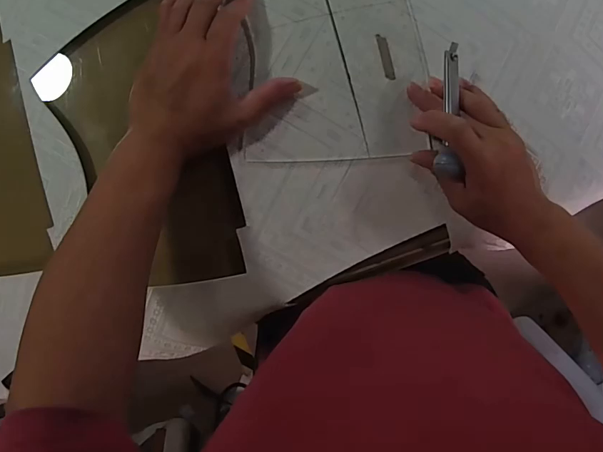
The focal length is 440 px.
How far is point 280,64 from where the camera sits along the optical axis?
359mm

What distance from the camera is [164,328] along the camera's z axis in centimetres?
40.1

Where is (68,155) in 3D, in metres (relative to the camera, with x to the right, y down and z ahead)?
(-0.222, -0.071, 0.373)

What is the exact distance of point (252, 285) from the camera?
1.289 ft

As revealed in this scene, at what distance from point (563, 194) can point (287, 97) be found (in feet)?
0.918

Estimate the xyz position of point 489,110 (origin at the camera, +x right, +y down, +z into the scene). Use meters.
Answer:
(0.154, -0.099, 0.332)

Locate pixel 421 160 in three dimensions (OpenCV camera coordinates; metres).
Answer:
(0.104, -0.058, 0.370)

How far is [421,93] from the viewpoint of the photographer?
0.349 m

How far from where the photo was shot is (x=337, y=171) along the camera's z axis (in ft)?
1.242

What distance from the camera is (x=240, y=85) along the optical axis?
1.199 feet

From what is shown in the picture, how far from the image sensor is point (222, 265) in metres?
0.393

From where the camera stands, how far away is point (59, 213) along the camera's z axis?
381 millimetres

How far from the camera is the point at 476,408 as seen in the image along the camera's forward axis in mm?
213
